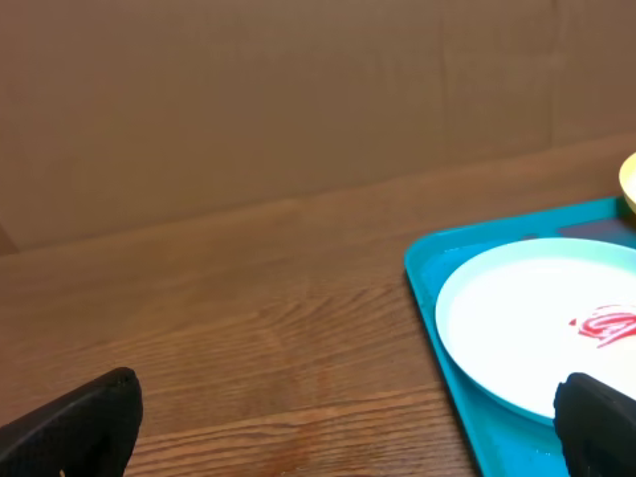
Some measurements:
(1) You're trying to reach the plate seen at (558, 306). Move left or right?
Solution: Compared with the jaws, the plate seen at (558, 306) is off to the right.
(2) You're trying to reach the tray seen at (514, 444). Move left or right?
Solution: Compared with the jaws, the tray seen at (514, 444) is off to the right.
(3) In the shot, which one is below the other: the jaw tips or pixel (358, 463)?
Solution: In the shot, pixel (358, 463) is below the jaw tips.
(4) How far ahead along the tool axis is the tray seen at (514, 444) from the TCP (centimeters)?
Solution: Along the gripper's pointing direction, the tray seen at (514, 444) lies ahead of the fingertips by 9.7 centimeters.
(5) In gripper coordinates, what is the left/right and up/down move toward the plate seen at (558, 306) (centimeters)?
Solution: Aligning the claw with the plate seen at (558, 306) in the gripper's frame takes 15.8 centimeters to the right and 11.7 centimeters down.
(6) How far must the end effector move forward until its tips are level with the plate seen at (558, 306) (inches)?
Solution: Only counting the approach direction, the plate seen at (558, 306) is forward of the fingertip plane by 7.9 inches.
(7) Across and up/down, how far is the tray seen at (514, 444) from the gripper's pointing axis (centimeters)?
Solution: Aligning the claw with the tray seen at (514, 444) in the tool frame takes 9.4 centimeters to the right and 14.0 centimeters down.
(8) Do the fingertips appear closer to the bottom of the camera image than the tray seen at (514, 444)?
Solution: No.
